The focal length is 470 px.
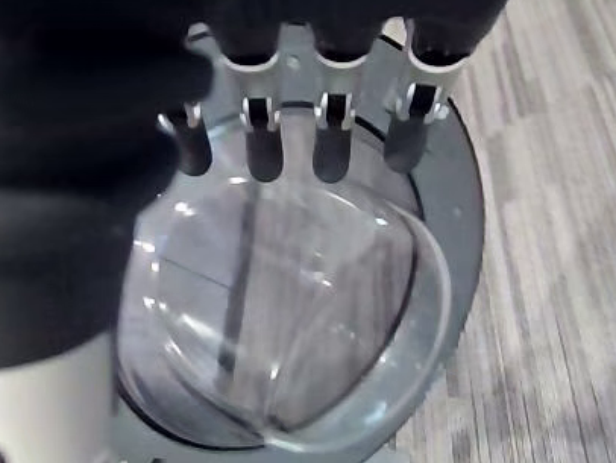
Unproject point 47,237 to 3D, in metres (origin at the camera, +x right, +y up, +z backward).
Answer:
(-0.034, -0.001, -0.064)

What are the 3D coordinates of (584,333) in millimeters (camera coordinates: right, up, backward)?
(387, -142, -640)

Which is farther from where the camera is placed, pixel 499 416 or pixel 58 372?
pixel 499 416

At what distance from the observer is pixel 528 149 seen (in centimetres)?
91.8

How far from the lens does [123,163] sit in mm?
67

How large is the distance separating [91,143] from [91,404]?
1.85 inches

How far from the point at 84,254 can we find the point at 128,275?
0.197 m

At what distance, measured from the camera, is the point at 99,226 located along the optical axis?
2.69 inches

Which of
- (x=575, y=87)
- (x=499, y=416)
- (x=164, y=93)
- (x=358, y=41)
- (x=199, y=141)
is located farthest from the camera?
(x=575, y=87)

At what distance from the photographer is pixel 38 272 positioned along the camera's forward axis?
6.6cm

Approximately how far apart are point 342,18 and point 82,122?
0.045m

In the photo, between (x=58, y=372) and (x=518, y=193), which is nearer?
(x=58, y=372)

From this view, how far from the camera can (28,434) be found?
0.251ft

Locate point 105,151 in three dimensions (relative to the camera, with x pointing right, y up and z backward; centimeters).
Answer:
(-2.6, 1.0, -6.4)

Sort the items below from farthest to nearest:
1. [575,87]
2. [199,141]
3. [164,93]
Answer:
[575,87], [199,141], [164,93]

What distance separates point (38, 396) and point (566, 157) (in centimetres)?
93.9

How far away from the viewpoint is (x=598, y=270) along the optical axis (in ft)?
2.242

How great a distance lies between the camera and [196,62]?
2.78 inches

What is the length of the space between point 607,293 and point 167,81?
0.743 metres

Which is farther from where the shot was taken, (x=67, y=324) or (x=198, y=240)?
(x=198, y=240)

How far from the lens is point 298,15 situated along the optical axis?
3.14 inches

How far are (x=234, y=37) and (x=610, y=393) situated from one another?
651 mm

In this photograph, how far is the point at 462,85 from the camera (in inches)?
46.33
